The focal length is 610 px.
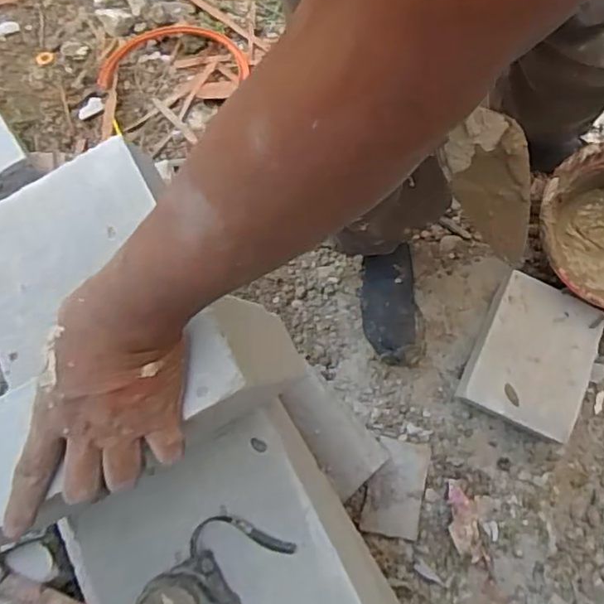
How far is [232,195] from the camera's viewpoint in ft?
0.835

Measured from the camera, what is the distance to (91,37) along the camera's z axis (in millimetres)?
1286

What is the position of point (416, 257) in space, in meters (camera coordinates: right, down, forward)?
(0.191, -0.075, 0.987)

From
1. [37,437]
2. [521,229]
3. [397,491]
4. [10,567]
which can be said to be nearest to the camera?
[37,437]

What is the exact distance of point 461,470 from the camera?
0.899 meters

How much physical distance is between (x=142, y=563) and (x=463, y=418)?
18.67 inches

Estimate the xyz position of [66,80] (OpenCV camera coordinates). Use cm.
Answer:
(-45.8, -44.8, 126.6)

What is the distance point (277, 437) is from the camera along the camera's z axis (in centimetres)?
61.2

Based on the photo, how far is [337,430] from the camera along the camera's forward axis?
0.888 metres

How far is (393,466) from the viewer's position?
0.920 metres

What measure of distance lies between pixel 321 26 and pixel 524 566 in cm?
86.2

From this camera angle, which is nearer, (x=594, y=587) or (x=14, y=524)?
(x=14, y=524)

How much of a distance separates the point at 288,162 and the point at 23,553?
2.492 feet

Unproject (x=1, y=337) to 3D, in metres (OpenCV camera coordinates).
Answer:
(-0.288, 0.027, 0.690)

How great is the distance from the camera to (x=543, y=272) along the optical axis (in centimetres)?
92.8

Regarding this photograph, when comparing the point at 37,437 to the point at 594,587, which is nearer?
the point at 37,437

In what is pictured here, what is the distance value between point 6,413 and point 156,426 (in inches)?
4.45

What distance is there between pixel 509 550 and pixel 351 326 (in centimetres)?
39.0

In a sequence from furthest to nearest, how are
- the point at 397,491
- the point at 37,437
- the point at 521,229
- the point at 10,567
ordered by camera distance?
the point at 397,491
the point at 10,567
the point at 521,229
the point at 37,437

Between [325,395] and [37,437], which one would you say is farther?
[325,395]

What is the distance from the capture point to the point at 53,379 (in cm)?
40.2

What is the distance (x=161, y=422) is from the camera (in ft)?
1.334

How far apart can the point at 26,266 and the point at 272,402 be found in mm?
295
